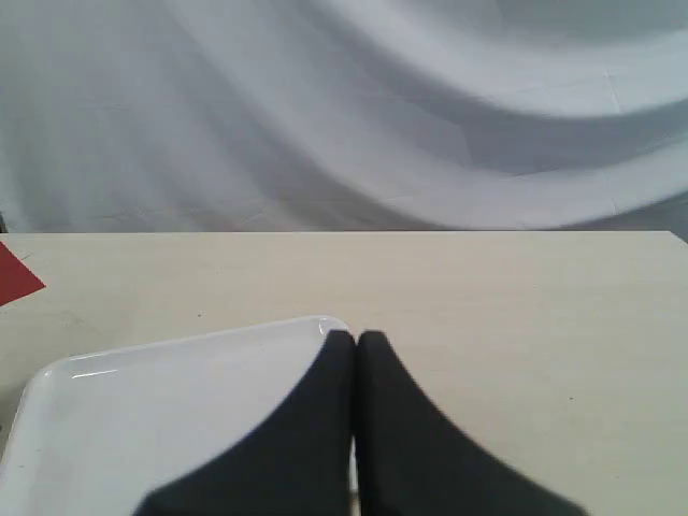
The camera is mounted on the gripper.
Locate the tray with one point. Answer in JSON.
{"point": [140, 409]}
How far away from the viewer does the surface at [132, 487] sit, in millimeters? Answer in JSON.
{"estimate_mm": 348}
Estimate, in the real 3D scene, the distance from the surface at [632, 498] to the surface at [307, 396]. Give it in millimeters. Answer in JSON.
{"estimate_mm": 351}
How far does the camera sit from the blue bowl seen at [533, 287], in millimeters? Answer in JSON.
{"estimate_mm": null}
